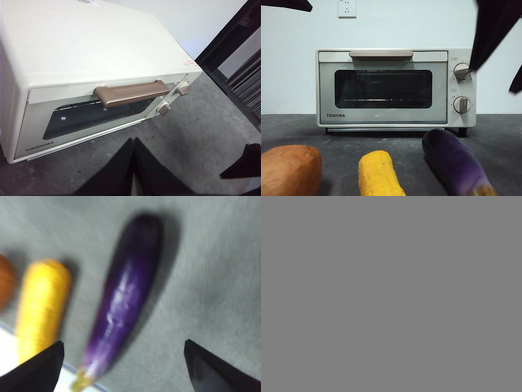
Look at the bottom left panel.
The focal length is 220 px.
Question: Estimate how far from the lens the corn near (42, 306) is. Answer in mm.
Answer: 237 mm

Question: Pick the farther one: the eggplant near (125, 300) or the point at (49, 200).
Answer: the point at (49, 200)

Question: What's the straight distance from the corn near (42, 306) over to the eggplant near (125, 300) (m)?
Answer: 0.095 m

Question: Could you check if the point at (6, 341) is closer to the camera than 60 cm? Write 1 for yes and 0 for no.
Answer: 1

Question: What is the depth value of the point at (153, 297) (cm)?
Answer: 23.7 cm

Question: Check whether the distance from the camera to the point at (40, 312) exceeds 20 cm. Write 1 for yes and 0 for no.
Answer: 1

